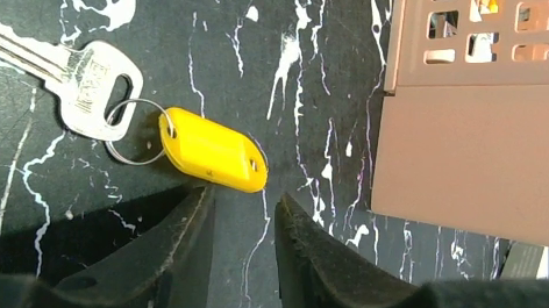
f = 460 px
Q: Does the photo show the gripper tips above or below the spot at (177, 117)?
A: below
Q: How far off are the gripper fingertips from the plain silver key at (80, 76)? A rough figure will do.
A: around 6 cm
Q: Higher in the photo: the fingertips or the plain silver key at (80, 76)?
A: the plain silver key at (80, 76)
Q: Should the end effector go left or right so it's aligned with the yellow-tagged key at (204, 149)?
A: left
